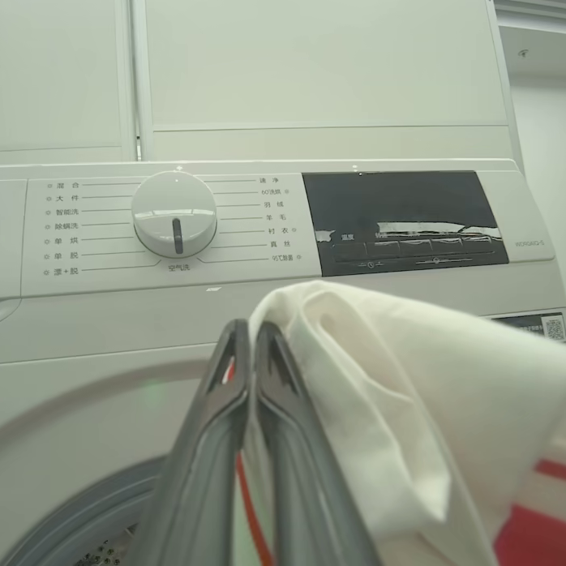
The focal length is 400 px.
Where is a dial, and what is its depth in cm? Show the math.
Pixel: (173, 202)
Edge pixels: (132, 214), (216, 214)
Span in the image = 216 - 132 = 84 px
Physical span ~ 5.0 cm
Distance = focal length * physical span / span in the image = 400 * 5.0 / 84 = 23.8 cm
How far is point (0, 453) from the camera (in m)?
0.221
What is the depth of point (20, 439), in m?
0.222
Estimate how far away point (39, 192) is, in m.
0.248
